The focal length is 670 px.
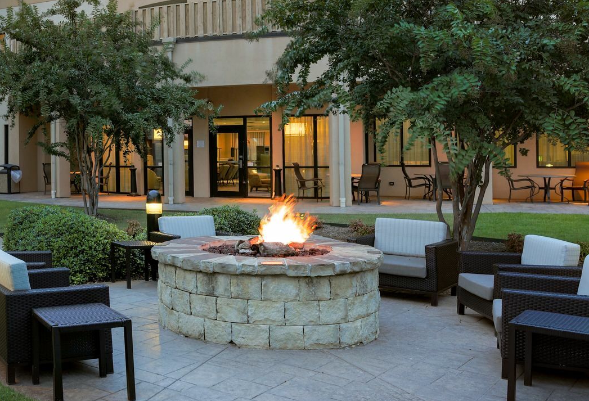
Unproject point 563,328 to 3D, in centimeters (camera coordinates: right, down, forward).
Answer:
(186, 87, 467)

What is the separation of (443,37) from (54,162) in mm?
17338

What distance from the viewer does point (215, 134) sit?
20410mm

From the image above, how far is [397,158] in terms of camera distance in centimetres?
1986

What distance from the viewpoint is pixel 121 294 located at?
8.22 m

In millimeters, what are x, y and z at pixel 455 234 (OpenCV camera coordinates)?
(2232, 455, 9327)

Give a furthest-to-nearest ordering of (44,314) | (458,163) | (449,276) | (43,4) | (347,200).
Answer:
(43,4) → (347,200) → (449,276) → (458,163) → (44,314)

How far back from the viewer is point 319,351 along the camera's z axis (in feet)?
19.5

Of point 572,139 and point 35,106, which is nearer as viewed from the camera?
point 572,139

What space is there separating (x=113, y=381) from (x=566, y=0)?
6.10 metres

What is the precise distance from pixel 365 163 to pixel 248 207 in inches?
166

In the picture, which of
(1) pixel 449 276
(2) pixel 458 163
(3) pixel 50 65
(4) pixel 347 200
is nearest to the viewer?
(2) pixel 458 163

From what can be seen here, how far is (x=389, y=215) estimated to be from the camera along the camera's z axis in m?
14.9

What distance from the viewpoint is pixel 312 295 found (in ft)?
19.5

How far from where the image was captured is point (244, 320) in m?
5.98

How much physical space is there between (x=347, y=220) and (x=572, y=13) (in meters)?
7.56

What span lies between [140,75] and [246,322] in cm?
894

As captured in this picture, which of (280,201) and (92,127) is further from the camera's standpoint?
(280,201)

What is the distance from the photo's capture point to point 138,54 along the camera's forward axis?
1328 centimetres

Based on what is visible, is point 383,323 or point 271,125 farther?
point 271,125

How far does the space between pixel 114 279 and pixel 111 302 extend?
1.21 m

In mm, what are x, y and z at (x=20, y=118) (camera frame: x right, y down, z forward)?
(-9462, -2858, 23439)

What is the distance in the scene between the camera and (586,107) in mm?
7653
